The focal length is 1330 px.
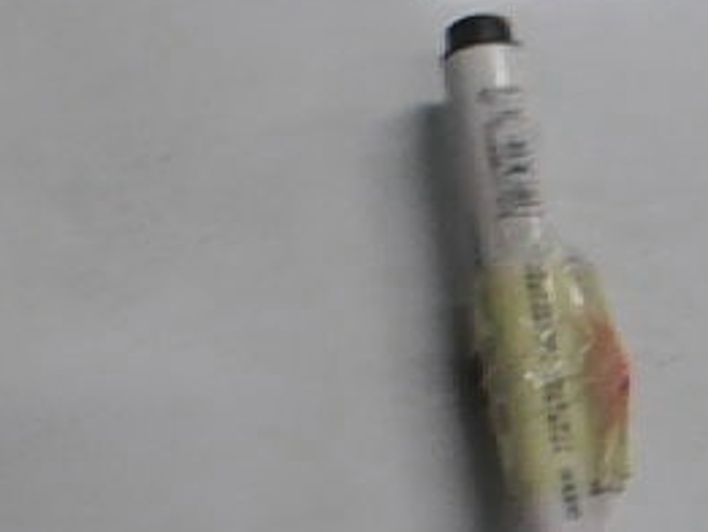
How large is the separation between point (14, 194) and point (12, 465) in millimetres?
53

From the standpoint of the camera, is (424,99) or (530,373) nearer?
(530,373)

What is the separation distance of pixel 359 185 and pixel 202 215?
0.032 m

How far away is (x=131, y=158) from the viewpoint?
0.268m

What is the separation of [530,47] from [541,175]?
4.1 cm

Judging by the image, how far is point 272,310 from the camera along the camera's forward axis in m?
0.263

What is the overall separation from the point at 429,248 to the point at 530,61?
0.145 feet

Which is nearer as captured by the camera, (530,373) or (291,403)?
(530,373)

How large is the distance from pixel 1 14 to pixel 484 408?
123 mm

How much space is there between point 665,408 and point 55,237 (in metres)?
0.124

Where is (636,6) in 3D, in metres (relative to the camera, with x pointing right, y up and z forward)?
(0.058, 0.053, 0.277)

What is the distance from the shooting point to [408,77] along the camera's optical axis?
0.273 metres

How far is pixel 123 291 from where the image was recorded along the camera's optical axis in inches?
10.36

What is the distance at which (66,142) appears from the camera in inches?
10.59

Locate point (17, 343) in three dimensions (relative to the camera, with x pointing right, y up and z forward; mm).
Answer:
(-64, -15, 261)

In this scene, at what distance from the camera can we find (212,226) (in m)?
0.266

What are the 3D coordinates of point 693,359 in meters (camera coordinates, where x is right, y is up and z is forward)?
(0.067, -0.019, 0.262)

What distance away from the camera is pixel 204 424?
0.258m

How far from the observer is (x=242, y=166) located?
0.881ft

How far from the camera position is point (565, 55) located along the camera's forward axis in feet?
0.900
